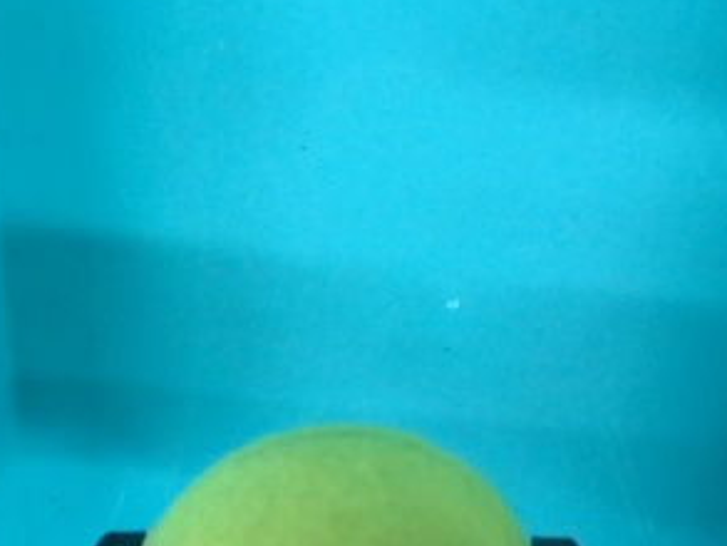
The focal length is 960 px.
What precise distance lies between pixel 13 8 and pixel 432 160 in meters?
0.100

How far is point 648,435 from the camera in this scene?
260mm

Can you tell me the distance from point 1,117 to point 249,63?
0.060 meters

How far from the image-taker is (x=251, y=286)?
0.244 m

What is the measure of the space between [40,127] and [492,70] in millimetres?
106

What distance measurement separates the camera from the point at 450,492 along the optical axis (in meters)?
0.133

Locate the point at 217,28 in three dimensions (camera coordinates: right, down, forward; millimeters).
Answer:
(-33, -55, 214)

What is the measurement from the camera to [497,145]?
0.734ft

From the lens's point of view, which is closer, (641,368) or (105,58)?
(105,58)

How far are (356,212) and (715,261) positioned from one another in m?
0.090

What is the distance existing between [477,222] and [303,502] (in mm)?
119

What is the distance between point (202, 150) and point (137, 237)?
29mm

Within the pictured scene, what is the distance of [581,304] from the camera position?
0.242 m

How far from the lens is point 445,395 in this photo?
0.257 meters

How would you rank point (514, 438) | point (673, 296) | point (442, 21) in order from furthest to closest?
point (514, 438) → point (673, 296) → point (442, 21)

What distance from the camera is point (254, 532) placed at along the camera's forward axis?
125 millimetres

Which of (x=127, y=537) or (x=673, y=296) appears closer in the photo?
(x=127, y=537)

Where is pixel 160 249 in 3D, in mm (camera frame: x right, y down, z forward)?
(-50, -6, 241)

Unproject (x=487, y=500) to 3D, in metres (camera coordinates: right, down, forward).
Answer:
(0.018, 0.032, 0.136)

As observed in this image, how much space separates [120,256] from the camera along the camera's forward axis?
24.2 centimetres

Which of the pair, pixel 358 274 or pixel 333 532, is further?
pixel 358 274

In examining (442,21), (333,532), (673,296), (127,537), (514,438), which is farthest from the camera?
(514,438)

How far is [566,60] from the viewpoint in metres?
0.214
